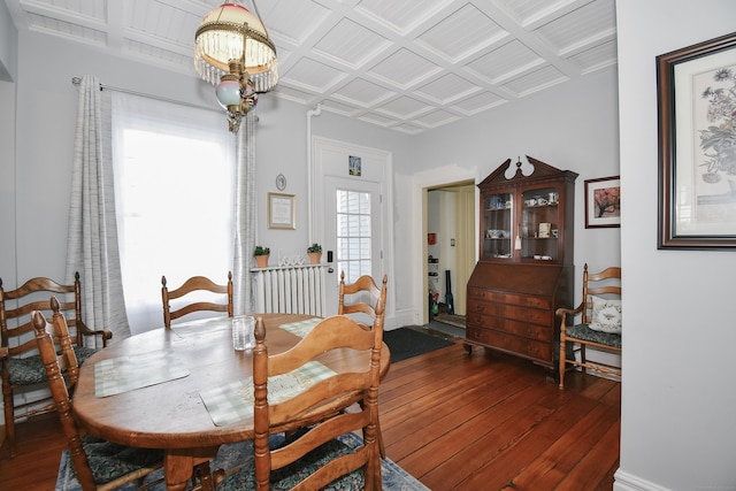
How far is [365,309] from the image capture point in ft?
6.93

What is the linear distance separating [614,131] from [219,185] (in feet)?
12.3

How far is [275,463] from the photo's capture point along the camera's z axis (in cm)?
85

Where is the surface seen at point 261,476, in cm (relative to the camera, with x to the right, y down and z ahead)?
(-28, 60, 83)

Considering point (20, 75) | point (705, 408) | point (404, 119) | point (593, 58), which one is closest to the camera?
point (705, 408)

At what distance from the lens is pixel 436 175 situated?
14.7 feet

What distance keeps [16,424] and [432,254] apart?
17.2 feet

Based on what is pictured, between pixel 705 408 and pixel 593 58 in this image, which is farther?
pixel 593 58

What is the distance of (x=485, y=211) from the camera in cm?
373

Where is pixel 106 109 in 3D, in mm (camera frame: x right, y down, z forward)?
(-2063, -1070, 2518)

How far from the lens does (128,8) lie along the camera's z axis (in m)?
2.16

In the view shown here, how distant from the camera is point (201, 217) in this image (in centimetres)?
302

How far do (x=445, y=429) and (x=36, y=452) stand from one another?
2.57 metres

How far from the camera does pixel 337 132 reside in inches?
158

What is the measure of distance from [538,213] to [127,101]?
3.98 metres

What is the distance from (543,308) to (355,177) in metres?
2.63

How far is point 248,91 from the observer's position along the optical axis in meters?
1.79

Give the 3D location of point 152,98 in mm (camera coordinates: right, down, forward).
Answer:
(-1870, -1277, 2770)

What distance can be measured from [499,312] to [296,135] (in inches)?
116

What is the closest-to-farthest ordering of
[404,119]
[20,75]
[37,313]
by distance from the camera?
[37,313]
[20,75]
[404,119]

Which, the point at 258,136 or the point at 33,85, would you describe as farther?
the point at 258,136

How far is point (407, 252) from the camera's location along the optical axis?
4785mm

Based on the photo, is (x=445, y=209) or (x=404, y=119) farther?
(x=445, y=209)
